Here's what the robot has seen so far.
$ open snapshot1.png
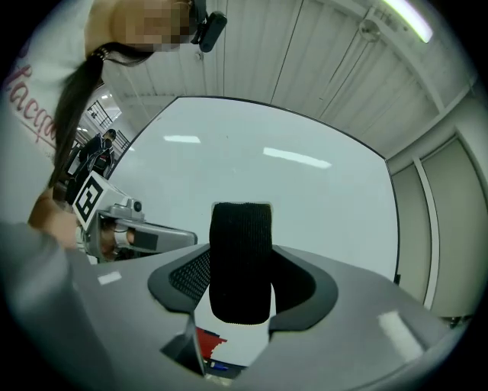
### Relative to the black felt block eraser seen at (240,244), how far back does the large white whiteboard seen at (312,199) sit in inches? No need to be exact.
Approximately 7 in.

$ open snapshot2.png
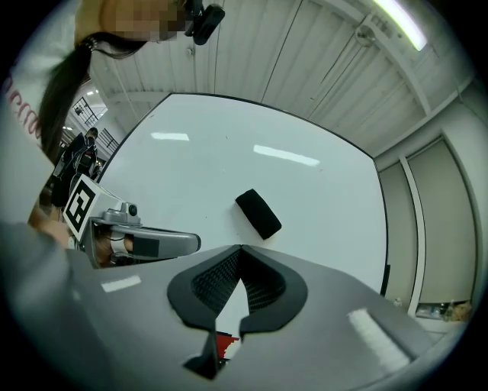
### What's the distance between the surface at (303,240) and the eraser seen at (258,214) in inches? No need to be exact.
Approximately 5 in.

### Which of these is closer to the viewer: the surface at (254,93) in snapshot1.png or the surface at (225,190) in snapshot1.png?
The surface at (225,190) in snapshot1.png.

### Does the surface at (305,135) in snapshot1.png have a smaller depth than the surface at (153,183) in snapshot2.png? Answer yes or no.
No.

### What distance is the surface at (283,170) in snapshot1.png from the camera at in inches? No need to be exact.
Approximately 12 in.

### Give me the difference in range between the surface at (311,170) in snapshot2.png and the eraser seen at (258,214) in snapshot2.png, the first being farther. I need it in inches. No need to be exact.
Approximately 3 in.

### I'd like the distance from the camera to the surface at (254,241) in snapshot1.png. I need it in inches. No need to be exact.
Approximately 4 in.

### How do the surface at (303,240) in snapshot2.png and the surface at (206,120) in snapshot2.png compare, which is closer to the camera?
The surface at (303,240) in snapshot2.png.

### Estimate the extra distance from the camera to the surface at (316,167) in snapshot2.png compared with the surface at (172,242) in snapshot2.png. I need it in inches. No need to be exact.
Approximately 9 in.

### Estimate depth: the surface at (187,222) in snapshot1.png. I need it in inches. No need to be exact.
Approximately 10 in.

